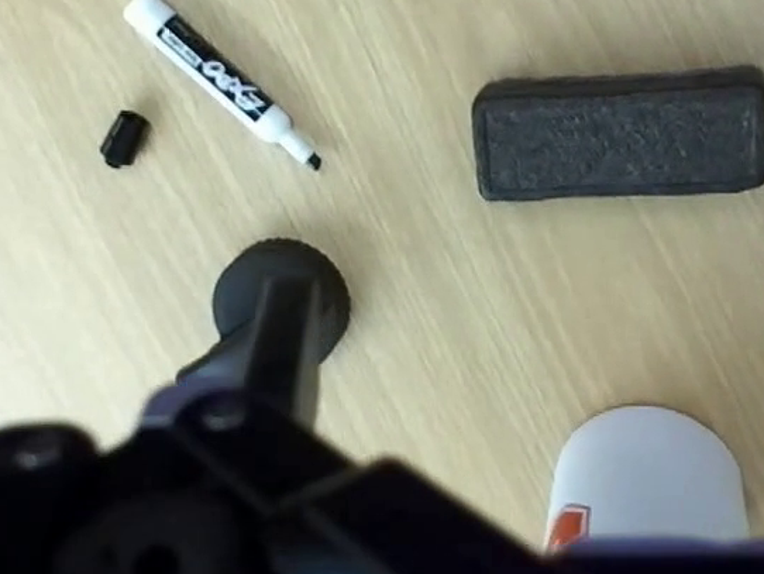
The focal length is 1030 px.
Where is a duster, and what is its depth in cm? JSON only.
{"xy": [622, 136], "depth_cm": 44.2}
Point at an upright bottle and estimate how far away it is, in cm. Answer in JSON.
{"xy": [653, 475], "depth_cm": 45.0}
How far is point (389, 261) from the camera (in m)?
0.515
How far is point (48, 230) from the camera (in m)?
0.554
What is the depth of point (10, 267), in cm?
56.6
